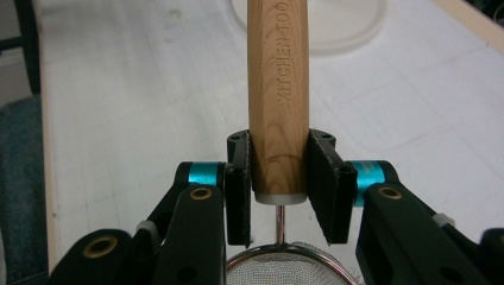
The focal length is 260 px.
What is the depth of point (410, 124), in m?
0.259
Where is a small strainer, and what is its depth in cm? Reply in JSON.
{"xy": [282, 264], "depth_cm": 9.5}
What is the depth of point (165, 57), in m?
0.305
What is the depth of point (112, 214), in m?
0.216
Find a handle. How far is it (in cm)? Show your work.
Pixel: (277, 20)
Endpoints: (249, 102), (308, 102)
Apparent span = 308 - 249 = 59 px
True span ≈ 2.3 cm
Distance = focal length × true span / apparent span = 260 × 2.3 / 59 = 10.1 cm
